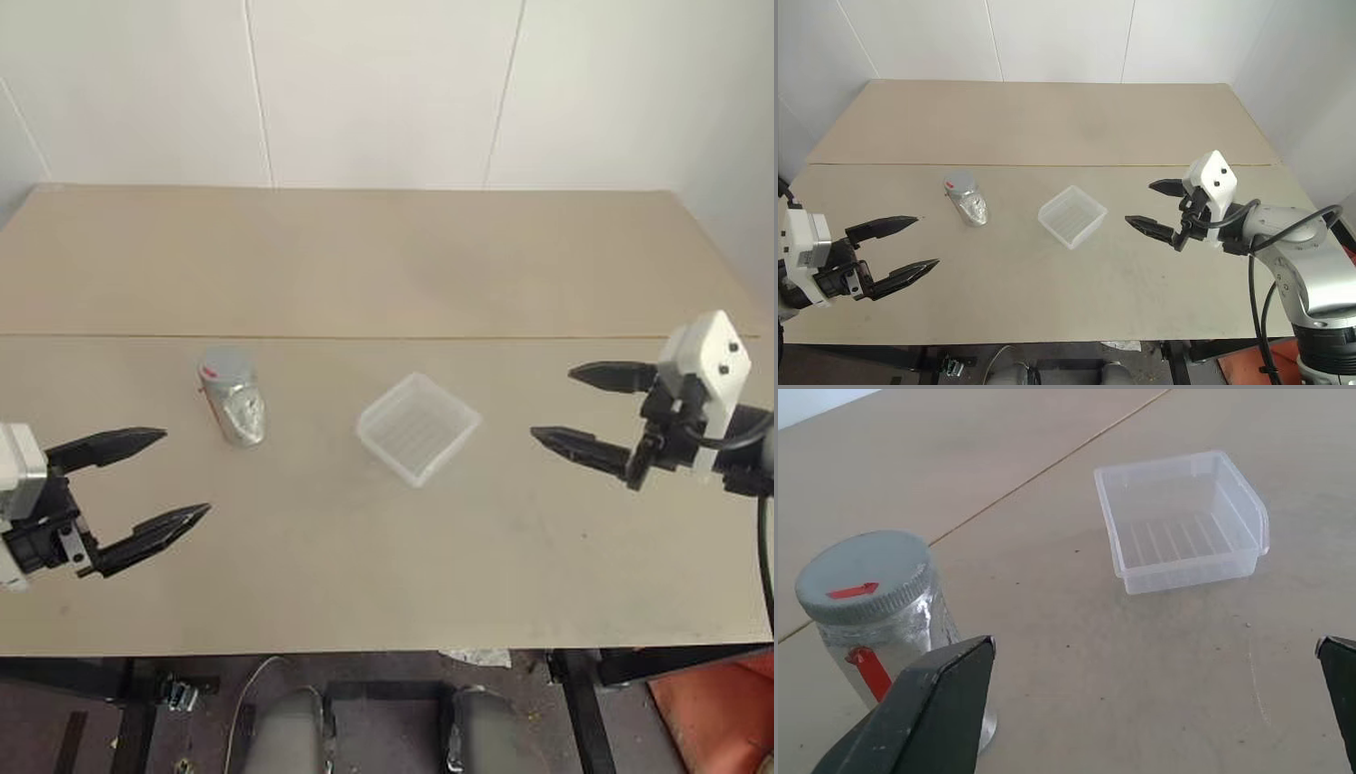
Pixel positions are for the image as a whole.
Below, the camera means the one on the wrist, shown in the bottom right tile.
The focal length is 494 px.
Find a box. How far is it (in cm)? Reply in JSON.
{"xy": [1182, 521], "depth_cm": 37.0}
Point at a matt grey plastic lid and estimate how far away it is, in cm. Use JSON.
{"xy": [865, 574], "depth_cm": 18.6}
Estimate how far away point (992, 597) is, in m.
0.33
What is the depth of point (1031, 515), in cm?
40.0
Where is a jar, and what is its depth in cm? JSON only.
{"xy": [899, 649], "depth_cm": 19.5}
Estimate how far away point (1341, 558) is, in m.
0.32
